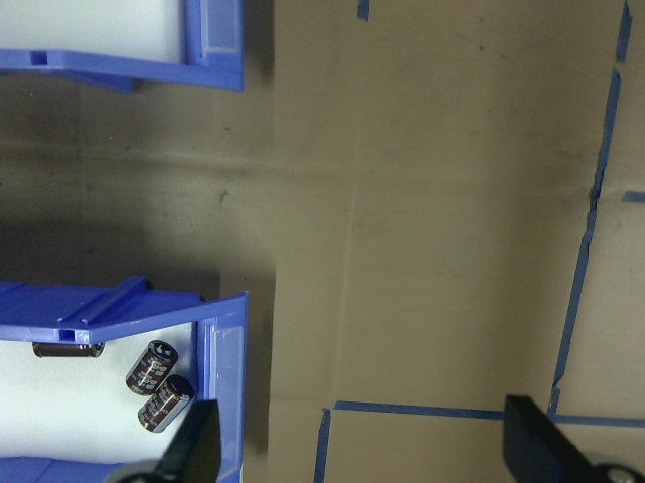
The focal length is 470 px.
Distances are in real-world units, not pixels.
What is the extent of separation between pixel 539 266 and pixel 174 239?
1.165 feet

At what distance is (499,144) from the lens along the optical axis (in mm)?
433

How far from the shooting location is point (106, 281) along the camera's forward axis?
45.2 cm

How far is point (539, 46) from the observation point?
41.6 centimetres

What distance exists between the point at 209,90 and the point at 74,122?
0.127 m

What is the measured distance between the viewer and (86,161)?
0.429 metres

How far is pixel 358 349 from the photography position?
471mm

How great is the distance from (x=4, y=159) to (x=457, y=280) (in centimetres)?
44.1

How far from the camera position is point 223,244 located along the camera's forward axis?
0.447 metres

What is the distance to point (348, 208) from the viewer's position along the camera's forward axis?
0.442 m

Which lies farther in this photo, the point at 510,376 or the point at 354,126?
the point at 510,376

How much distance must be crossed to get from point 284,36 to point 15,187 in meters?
0.285

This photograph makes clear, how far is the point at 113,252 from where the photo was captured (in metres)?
0.446

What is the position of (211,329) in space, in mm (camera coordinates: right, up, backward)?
(-99, -76, -399)

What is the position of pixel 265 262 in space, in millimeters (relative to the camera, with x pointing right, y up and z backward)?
(-59, -21, -451)

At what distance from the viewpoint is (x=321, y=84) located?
0.419m

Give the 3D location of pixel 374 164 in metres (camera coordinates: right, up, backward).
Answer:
(0.045, 0.071, -0.434)

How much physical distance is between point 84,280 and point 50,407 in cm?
13.0

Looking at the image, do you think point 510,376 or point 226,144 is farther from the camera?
point 510,376

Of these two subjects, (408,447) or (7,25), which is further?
(408,447)

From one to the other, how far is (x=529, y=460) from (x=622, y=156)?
40.7 cm
